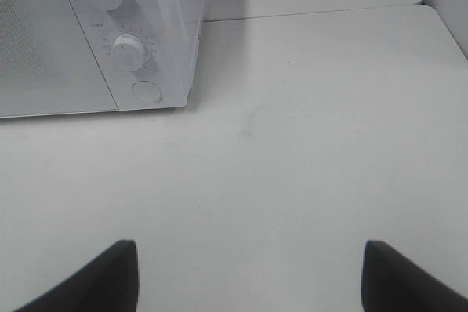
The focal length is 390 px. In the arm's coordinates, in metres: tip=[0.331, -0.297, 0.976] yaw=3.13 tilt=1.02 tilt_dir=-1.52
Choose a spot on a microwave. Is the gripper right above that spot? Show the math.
Microwave: pixel (95, 56)
Where the gripper would land: below the image
Gap right in the image ≈ -0.194 m
Gap up in the image ≈ 0.336 m
Image right, in the arm's axes = (cos(yaw), sin(yaw)) = (cos(3.13), sin(3.13)) = (-1.000, 0.012)
Image up, in the arm's axes = (-sin(yaw), cos(yaw)) = (-0.012, -1.000)
Move = gap right × image right + gap up × image up = -0.194 × (-1.000, 0.012) + 0.336 × (-0.012, -1.000) = (0.190, -0.338) m
Goal = tip + move = (0.331, -0.297) + (0.190, -0.338) = (0.521, -0.635) m
Distance to move = √(0.190² + (-0.338)²) = 0.388 m
Lined up (within 0.02 m)? 0.388 ≥ 0.02, so no
